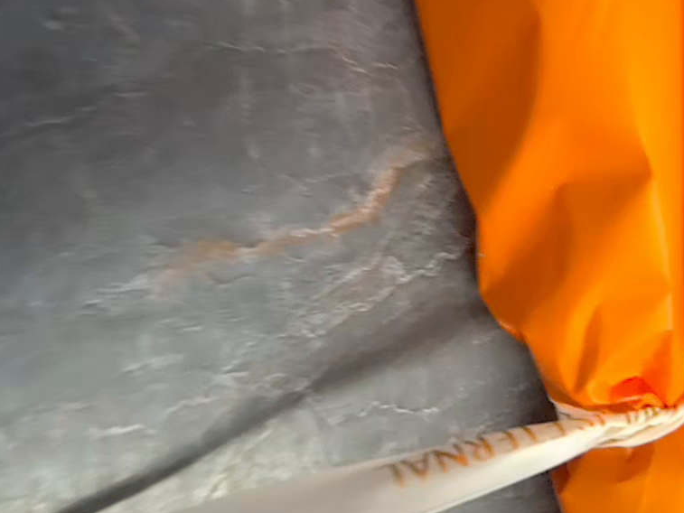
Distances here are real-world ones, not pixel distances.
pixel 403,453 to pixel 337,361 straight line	47mm.
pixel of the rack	No rack in view.
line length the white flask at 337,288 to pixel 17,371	Not visible.
